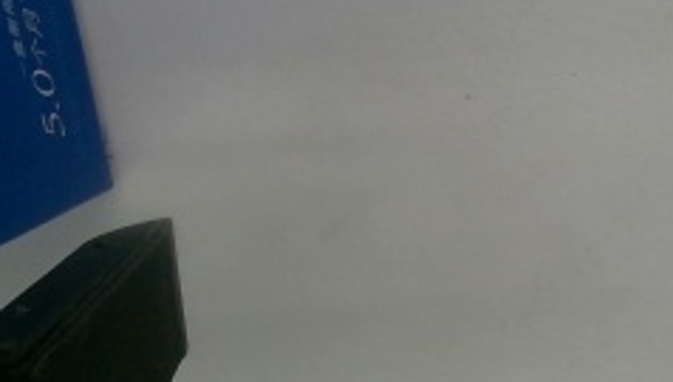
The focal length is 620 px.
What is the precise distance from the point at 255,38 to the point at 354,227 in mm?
65

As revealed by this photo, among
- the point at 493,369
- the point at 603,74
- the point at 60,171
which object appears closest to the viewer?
the point at 60,171

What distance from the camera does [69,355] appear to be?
0.07 meters

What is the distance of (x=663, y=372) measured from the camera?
20.3 cm

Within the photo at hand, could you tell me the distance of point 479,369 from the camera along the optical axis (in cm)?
20.5

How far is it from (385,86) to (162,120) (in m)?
0.07

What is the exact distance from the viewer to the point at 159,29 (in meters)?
0.18

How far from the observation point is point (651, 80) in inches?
7.17

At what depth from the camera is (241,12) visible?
182mm

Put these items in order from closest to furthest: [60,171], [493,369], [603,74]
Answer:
1. [60,171]
2. [603,74]
3. [493,369]

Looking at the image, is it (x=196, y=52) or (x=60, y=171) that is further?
(x=196, y=52)

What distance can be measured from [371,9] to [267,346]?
0.11 metres

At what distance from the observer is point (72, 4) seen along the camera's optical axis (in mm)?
181

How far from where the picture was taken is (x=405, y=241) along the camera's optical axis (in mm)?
196

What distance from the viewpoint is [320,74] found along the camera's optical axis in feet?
0.61

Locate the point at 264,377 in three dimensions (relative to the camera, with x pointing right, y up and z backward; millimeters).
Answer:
(-24, -63, -208)

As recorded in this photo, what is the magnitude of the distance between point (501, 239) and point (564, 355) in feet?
0.16

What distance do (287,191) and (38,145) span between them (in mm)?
70

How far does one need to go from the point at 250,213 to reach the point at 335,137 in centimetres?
3.6

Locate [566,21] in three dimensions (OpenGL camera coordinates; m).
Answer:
(0.069, 0.051, -0.179)

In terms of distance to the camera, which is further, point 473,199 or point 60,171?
point 473,199

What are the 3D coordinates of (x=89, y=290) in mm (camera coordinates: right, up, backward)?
(-29, -12, -74)

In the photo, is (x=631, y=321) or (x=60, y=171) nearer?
(x=60, y=171)
